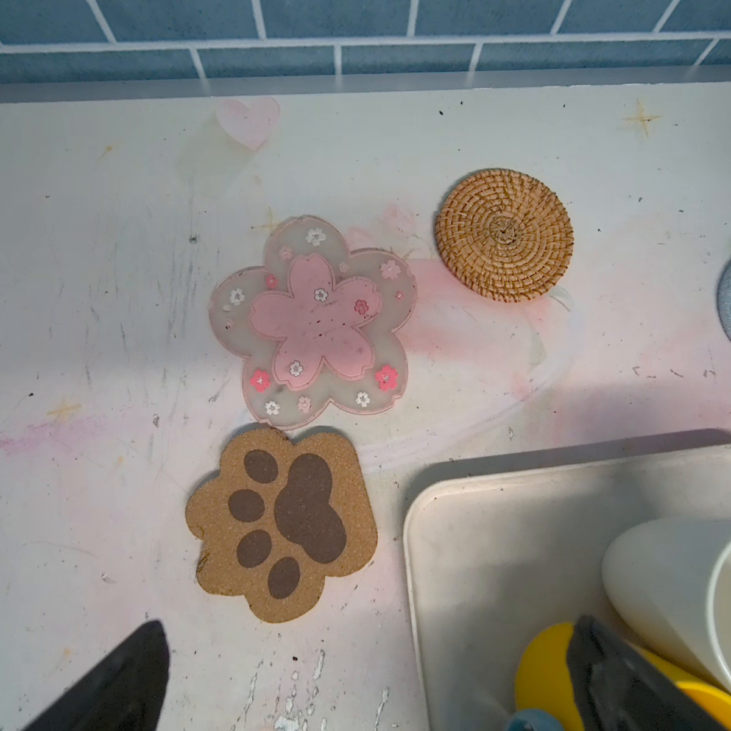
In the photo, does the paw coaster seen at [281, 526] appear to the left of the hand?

Yes

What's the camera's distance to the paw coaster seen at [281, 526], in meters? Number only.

0.277

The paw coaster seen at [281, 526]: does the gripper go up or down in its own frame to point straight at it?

down

